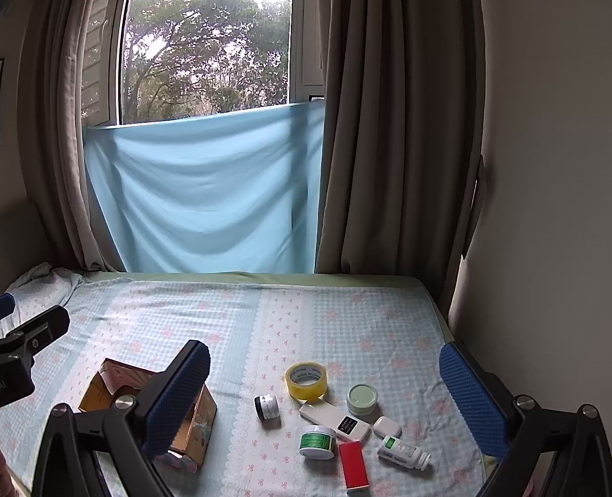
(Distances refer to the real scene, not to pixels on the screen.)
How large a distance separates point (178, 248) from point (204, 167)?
1.301 feet

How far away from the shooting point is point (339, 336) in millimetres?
701

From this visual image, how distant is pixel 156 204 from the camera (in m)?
1.077

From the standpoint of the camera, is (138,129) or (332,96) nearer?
(332,96)

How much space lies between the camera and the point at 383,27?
566mm

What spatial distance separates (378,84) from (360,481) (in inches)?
35.89

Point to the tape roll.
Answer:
[307,380]

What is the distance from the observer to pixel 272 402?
49.7 cm

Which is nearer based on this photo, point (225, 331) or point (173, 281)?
point (225, 331)

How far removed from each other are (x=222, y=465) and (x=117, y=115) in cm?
131.2

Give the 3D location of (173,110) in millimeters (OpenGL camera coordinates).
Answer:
(-548, 565, -921)

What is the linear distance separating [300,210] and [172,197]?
563 mm

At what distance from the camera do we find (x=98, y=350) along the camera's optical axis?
26.34 inches

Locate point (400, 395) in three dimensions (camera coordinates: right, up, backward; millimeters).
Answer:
(205, -324, -514)

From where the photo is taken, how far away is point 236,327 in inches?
30.29

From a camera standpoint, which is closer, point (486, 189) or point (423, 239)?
point (486, 189)

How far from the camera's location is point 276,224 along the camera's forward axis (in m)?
1.115

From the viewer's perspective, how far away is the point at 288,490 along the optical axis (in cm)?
35.4
